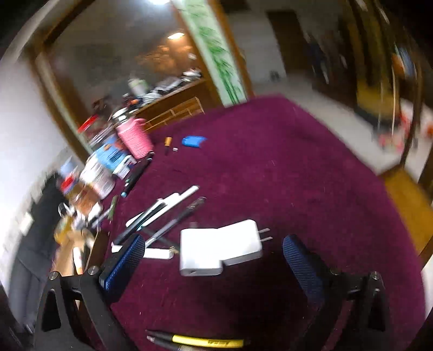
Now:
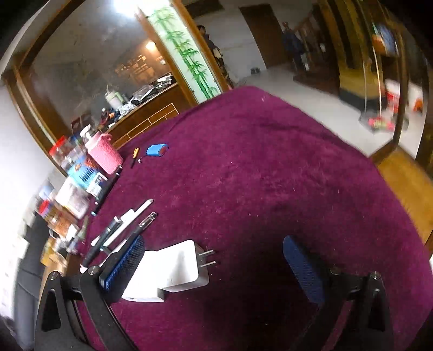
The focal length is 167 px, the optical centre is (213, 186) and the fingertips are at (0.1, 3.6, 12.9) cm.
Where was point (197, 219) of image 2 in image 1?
[247, 206]
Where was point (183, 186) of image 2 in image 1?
[229, 177]
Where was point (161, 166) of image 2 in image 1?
[203, 157]
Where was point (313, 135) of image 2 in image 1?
[337, 149]
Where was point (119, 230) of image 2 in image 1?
[161, 212]
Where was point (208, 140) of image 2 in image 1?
[247, 139]
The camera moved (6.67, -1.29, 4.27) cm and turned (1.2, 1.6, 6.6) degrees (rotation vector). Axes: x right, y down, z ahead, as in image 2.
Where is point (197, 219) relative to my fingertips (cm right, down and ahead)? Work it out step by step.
Match in image 1: (247, 206)
Lens distortion: small
Without the rotation = (247, 206) rotated by (-1.2, -1.6, -6.6) degrees = (245, 206)
Shift in x = 245 − 197 = 48 px
Pixels from centre = 245 − 213 = 32 px
Depth = (focal length × move right − pixels from centre × move ahead) ÷ shift = (167 × 6.67 − 32 × 4.27) ÷ 48 = (1113.89 − 136.64) ÷ 48 = 977.25 ÷ 48 = 20.4 cm
Right of the camera ≈ -2.1 cm
Down from the camera ≈ 4.1 cm
Offset = (right, down, depth) − fingertips = (-2.1, 4.1, 20.4) − (0.1, 3.6, 12.9) = (-2.2, 0.5, 7.5) cm
Would the fingertips close on that exact spot? no
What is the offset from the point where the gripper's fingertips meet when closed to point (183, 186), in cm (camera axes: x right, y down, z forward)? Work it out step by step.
Match in image 1: (229, 177)
Lens distortion: small
Without the rotation = (229, 177) rotated by (-1.2, -1.6, -6.6) degrees = (223, 179)
Shift in x = 223 − 183 = 40 px
Pixels from centre = 223 − 213 = 10 px
Depth = (focal length × move right − pixels from centre × move ahead) ÷ shift = (167 × 6.67 − 10 × 4.27) ÷ 40 = (1113.89 − 42.7) ÷ 40 = 1071.19 ÷ 40 = 26.8 cm
Right of the camera = (x − centre x) × depth ÷ focal length = (183 − 213) × 26.8 ÷ 167 = -4.8 cm
Down from the camera = (y − centre y) × depth ÷ focal length = (186 − 186) × 26.8 ÷ 167 = 0.0 cm
Offset = (right, down, depth) − fingertips = (-4.8, 0.0, 26.8) − (0.1, 3.6, 12.9) = (-4.9, -3.6, 13.9) cm
Would the fingertips close on that exact spot? no
